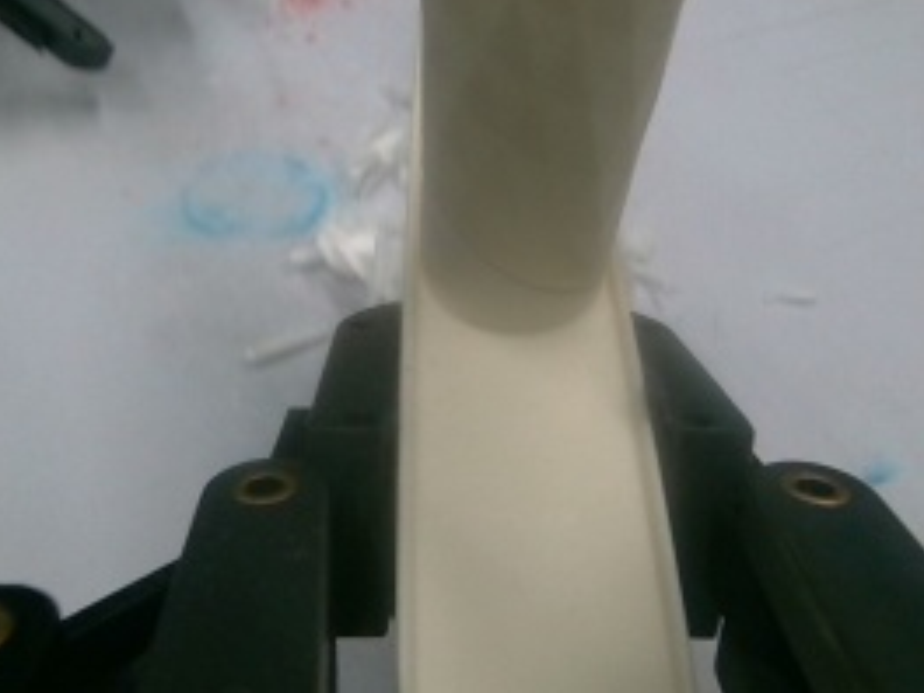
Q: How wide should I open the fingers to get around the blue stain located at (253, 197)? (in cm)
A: 5.1
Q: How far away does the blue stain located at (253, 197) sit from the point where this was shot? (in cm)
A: 25.6
